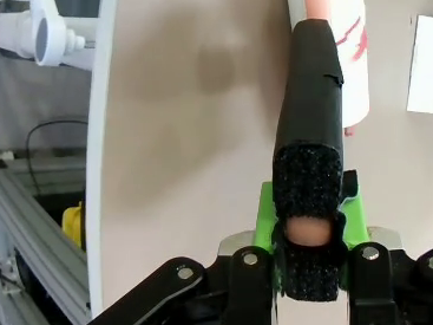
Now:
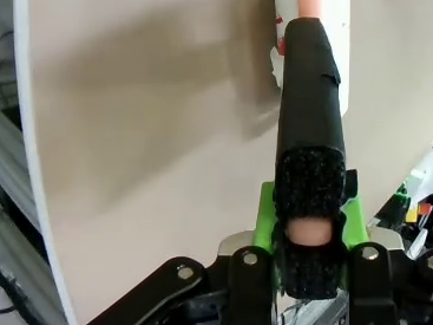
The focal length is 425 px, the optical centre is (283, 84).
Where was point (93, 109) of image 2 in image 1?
[145, 223]
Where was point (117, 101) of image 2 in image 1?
[165, 218]
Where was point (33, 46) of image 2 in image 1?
[98, 168]
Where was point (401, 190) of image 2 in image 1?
hidden
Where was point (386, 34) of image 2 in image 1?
[410, 155]
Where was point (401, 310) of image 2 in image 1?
on the gripper
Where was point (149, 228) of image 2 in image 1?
hidden
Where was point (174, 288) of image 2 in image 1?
on the gripper
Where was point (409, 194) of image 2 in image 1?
out of view
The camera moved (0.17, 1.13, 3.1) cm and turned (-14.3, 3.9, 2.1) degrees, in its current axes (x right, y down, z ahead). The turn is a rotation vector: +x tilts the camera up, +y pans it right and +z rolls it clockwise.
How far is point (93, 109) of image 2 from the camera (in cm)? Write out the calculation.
Match in image 1: (145, 223)
Lens distortion: too large to triangulate
Estimated depth ≈ 17.5 cm
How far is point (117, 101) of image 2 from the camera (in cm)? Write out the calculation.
Match in image 1: (165, 218)
Lens distortion: too large to triangulate
Estimated depth ≈ 18.6 cm
